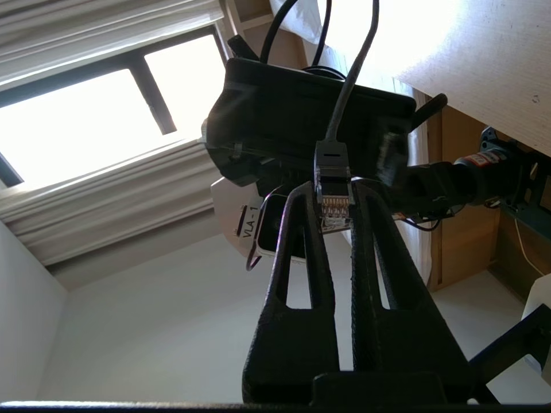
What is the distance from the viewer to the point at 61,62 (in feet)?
6.590

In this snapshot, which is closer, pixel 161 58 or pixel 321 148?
pixel 321 148

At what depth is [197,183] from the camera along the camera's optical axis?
2.526m

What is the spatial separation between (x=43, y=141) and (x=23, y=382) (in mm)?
1360

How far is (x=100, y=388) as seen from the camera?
1.984 metres

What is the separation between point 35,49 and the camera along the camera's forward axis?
1.941 metres

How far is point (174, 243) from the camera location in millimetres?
2723

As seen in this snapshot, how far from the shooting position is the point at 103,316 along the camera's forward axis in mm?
2407

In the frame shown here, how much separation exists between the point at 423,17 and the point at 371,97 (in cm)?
51.3

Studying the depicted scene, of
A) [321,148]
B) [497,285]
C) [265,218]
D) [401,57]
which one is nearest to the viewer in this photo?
[321,148]

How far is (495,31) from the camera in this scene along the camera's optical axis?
45.9 centimetres

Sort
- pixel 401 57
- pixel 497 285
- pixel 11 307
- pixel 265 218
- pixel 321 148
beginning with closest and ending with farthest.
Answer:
pixel 321 148
pixel 265 218
pixel 401 57
pixel 497 285
pixel 11 307

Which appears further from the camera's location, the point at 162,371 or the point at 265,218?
the point at 162,371

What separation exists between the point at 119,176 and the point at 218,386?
4.551 ft

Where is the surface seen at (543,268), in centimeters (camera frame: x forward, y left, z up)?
(152.0, -115.9, -26.7)

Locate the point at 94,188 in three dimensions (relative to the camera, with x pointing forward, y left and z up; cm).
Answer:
(240.0, 111.9, 11.3)

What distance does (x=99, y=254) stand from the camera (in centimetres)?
265.5

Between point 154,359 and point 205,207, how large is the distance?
1.023 metres

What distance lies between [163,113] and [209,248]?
0.949 m

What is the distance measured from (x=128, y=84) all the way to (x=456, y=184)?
219.2 centimetres

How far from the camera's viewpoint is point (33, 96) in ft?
7.292

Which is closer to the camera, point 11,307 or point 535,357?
point 535,357

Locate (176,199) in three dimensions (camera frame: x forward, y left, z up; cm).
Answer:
(255.8, 66.0, 4.9)
